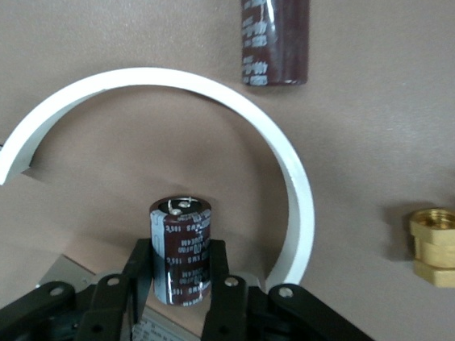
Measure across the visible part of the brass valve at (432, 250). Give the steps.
Real size ≈ 4.0 cm
Edge pixels: (432, 208), (432, 284)
Size in the image = 284 - 208 = 76 px
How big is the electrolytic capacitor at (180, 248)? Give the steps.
Real size ≈ 5.3 cm
Edge pixels: (180, 197), (180, 305)
Size in the image = 305 - 197 = 108 px
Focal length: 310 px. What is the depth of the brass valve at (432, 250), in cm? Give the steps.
Depth = focal length × real size / size in the image = 310 × 4.0 / 76 = 16.3 cm
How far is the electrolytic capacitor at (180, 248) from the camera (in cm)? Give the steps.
Depth = focal length × real size / size in the image = 310 × 5.3 / 108 = 15.2 cm
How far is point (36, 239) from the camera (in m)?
0.181
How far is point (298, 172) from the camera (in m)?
0.146
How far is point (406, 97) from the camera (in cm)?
16.1
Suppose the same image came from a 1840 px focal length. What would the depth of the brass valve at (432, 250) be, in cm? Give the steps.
Depth = focal length × real size / size in the image = 1840 × 4.0 / 76 = 96.8 cm
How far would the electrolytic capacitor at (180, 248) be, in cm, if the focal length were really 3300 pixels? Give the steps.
Depth = focal length × real size / size in the image = 3300 × 5.3 / 108 = 161.9 cm
